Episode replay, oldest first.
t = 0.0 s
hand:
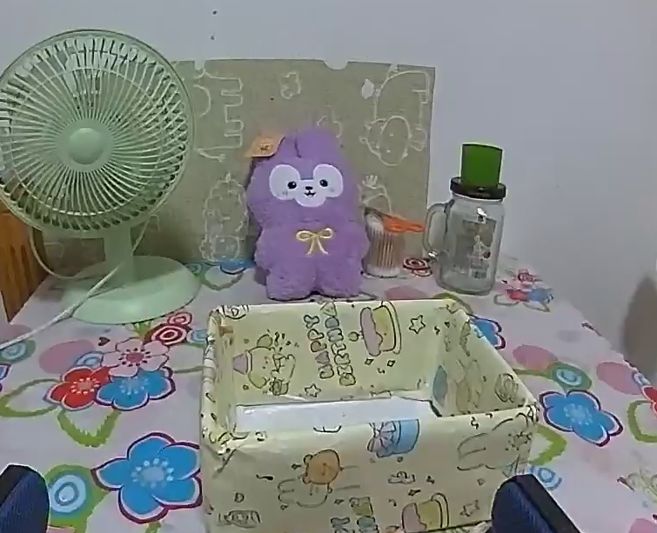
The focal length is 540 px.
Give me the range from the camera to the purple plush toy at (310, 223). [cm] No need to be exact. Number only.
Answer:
64
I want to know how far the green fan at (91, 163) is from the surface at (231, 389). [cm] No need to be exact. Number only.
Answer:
25
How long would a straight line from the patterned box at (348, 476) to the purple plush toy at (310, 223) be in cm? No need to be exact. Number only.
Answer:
40
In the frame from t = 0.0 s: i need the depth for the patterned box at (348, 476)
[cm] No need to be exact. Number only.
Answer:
28
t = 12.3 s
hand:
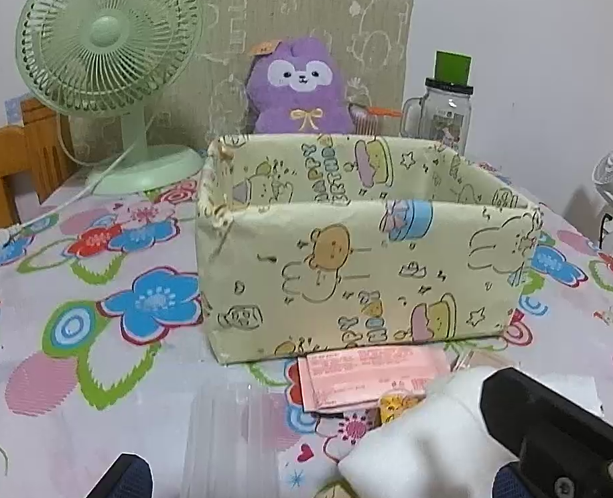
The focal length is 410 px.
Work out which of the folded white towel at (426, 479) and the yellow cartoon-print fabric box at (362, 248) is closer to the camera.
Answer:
folded white towel
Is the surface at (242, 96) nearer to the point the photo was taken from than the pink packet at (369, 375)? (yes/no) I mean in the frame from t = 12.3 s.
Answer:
no
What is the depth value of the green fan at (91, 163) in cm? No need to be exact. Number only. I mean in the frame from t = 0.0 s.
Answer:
46
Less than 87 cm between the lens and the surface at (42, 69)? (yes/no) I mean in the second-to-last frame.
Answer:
yes
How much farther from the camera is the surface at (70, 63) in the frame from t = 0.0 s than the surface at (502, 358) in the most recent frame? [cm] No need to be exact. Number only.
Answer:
20
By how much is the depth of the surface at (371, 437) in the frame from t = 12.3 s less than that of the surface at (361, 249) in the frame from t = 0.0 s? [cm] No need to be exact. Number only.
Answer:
53
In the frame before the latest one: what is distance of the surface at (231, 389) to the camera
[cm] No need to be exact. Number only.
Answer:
39
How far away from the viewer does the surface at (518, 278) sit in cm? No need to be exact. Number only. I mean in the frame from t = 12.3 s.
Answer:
24
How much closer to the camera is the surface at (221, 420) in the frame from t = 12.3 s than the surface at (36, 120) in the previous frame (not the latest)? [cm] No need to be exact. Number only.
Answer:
24
